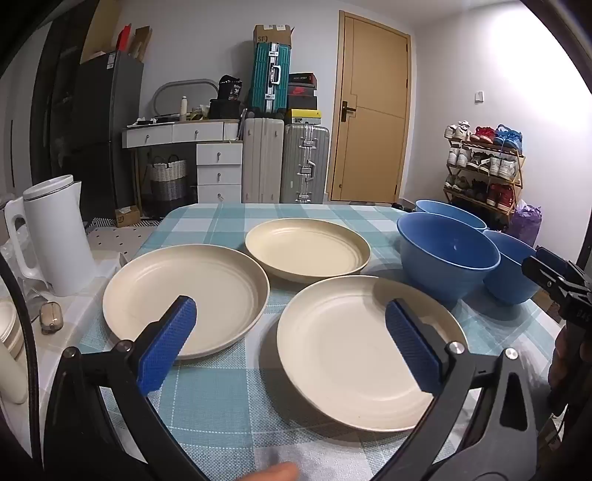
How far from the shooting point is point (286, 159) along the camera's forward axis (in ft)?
6.405

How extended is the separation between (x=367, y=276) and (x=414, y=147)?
3.266 metres

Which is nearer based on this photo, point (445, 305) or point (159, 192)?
point (445, 305)

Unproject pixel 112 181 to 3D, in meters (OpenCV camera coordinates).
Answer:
(-1.622, -0.466, 1.568)

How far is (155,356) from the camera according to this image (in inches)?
2.48

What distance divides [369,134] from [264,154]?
159.0 centimetres

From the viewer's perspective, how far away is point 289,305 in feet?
0.818

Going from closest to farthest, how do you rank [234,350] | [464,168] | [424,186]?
[234,350]
[464,168]
[424,186]

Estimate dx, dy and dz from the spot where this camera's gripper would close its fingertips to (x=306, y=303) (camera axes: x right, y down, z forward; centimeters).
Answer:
(2.1, 5.2, 13.7)

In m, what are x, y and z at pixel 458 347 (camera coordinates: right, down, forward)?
(0.064, 0.044, 0.060)

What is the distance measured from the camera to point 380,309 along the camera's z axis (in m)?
0.280

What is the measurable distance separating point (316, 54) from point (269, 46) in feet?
2.862

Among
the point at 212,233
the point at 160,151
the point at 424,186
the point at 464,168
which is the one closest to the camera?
the point at 212,233

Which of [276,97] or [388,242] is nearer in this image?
[388,242]

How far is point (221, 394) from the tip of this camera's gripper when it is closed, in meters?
0.137

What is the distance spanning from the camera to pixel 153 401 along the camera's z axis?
0.453ft

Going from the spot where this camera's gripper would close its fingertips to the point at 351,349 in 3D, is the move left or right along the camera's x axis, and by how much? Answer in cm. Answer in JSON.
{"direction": "right", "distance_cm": 6.8}

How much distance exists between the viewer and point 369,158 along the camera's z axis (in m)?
2.766

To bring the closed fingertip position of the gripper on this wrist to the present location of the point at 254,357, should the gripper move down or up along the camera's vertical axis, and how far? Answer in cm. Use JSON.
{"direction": "down", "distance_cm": 9.7}

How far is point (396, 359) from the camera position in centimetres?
20.1

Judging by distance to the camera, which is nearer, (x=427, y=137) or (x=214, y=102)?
(x=214, y=102)

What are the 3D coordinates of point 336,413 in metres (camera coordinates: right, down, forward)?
(0.038, 0.147, 0.137)

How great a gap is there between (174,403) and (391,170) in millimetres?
3310

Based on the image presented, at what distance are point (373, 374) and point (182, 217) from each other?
56.1 centimetres

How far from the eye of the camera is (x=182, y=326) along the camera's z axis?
89mm

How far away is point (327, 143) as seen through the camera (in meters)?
1.930

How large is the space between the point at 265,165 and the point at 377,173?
1.707m
